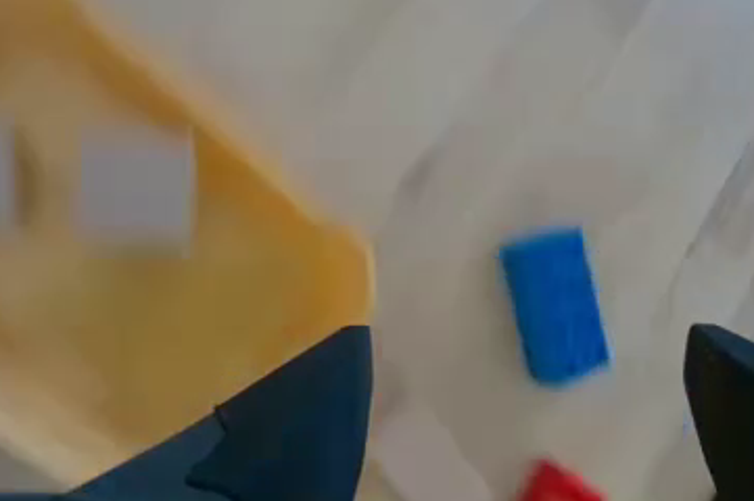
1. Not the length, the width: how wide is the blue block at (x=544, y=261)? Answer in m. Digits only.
0.038
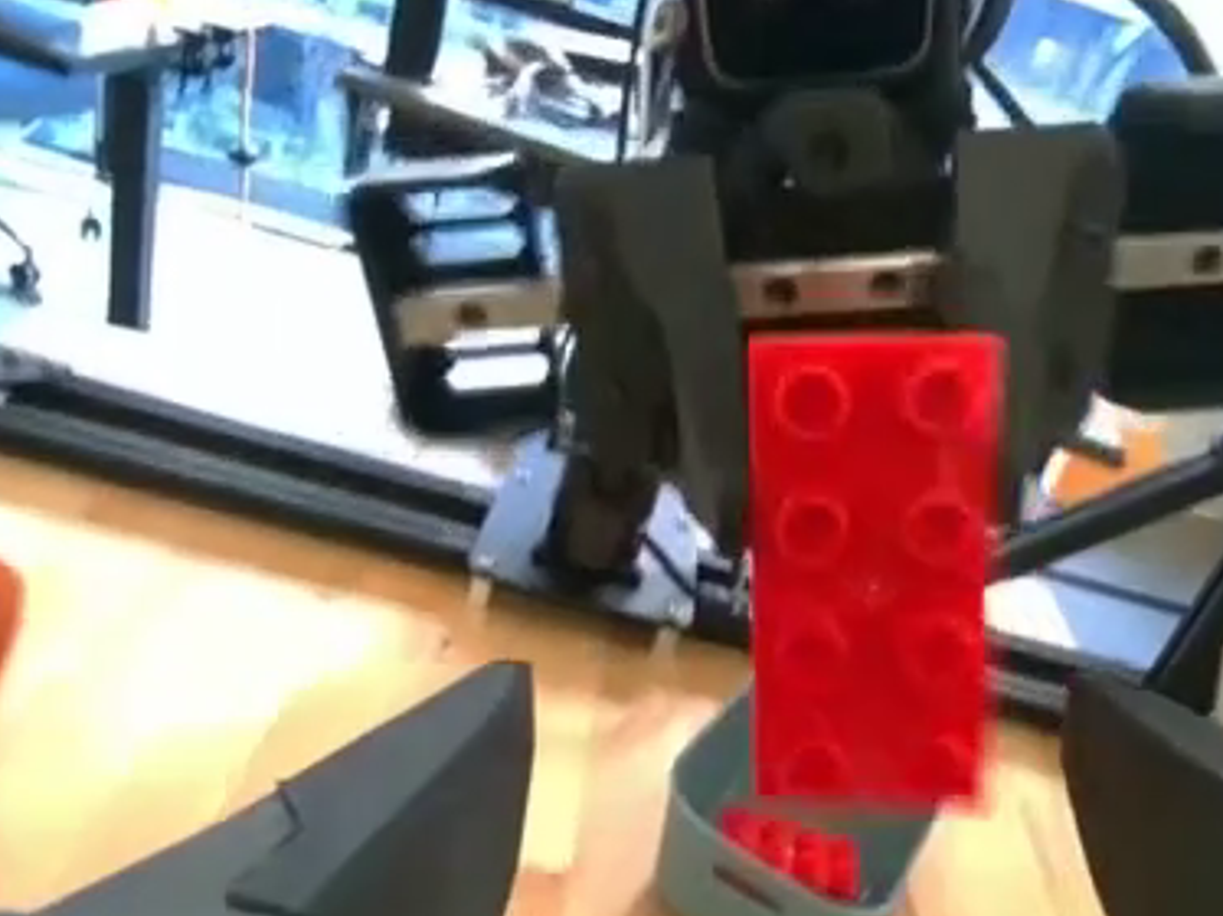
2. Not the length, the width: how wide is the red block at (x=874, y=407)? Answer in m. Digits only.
0.028
